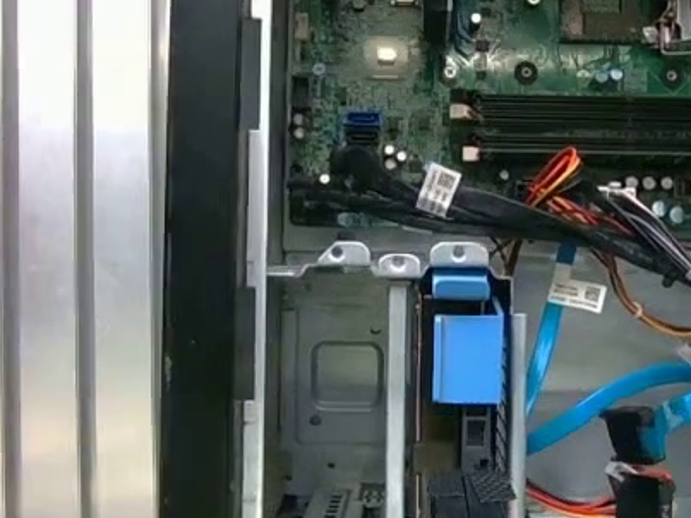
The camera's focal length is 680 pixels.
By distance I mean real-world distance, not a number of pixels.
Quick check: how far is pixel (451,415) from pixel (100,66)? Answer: approximately 0.279 m
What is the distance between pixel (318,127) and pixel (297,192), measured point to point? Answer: approximately 0.045 m
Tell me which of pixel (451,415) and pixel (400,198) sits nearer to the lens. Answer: pixel (451,415)
